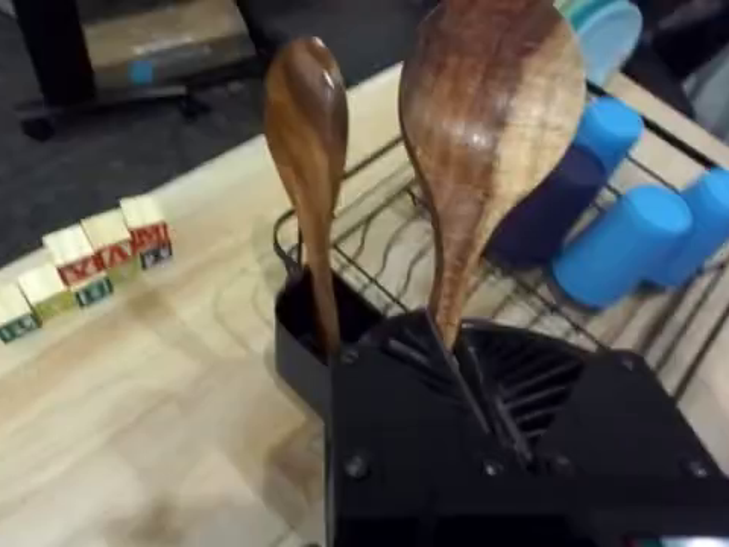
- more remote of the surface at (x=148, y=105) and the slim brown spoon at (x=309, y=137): The surface at (x=148, y=105).
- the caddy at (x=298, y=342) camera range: 32.7 centimeters.
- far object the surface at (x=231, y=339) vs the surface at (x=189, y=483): The surface at (x=231, y=339).
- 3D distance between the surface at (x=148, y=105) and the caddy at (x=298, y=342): 164.0 centimeters.
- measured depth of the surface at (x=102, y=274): 43.0 centimeters.
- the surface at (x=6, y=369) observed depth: 40.0 centimeters.
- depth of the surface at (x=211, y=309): 46.6 centimeters.
